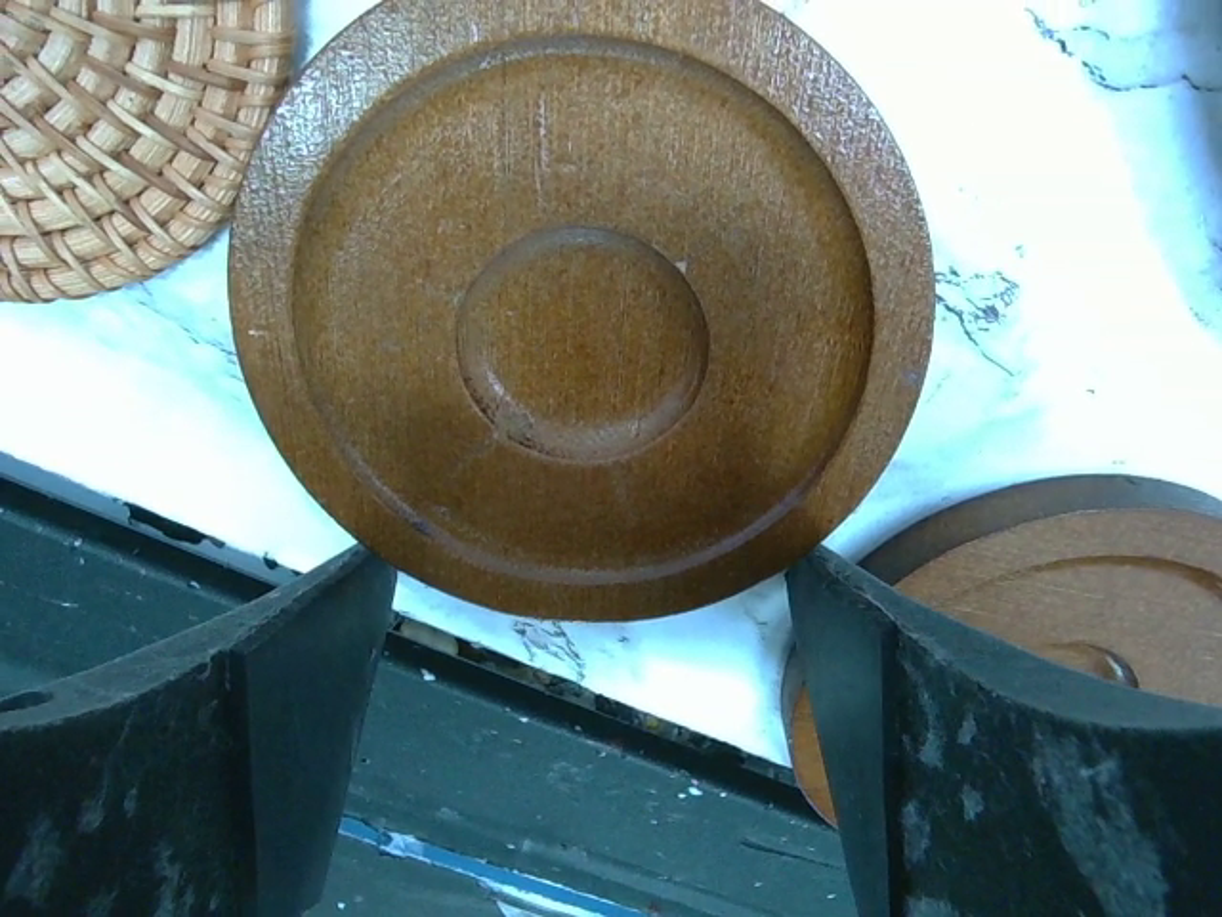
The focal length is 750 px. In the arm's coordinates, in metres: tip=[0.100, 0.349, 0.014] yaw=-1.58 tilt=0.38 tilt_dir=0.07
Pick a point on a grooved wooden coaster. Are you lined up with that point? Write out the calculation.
Grooved wooden coaster: at (583, 281)
Going straight down, the gripper lands at: (587, 561)
Gap right in the picture ≈ 0.001 m
Gap up in the picture ≈ 0.057 m
Picture right, in the arm's axes = (cos(yaw), sin(yaw)) = (cos(-1.58), sin(-1.58)) = (-0.009, -1.000)
Picture up, in the arm's axes = (-sin(yaw), cos(yaw)) = (1.000, -0.009)
Move = gap right × picture right + gap up × picture up = 0.001 × (-0.009, -1.000) + 0.057 × (1.000, -0.009) = (0.057, -0.002) m
New position = tip + move = (0.100, 0.349) + (0.057, -0.002) = (0.157, 0.347) m
Length of the move = √(0.057² + (-0.002)²) = 0.057 m
Lined up (within 0.02 m)? 0.057 ≥ 0.02, so no
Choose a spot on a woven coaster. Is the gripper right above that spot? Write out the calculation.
Woven coaster: at (134, 104)
Going straight down, the gripper lands at: (587, 561)
Gap right in the picture ≈ -0.062 m
Gap up in the picture ≈ 0.084 m
Picture right, in the arm's axes = (cos(yaw), sin(yaw)) = (cos(-1.58), sin(-1.58)) = (-0.009, -1.000)
Picture up, in the arm's axes = (-sin(yaw), cos(yaw)) = (1.000, -0.009)
Move = gap right × picture right + gap up × picture up = -0.062 × (-0.009, -1.000) + 0.084 × (1.000, -0.009) = (0.085, 0.061) m
New position = tip + move = (0.100, 0.349) + (0.085, 0.061) = (0.185, 0.410) m
Length of the move = √(0.085² + 0.061²) = 0.105 m
Lined up (within 0.02 m)? 0.105 ≥ 0.02, so no
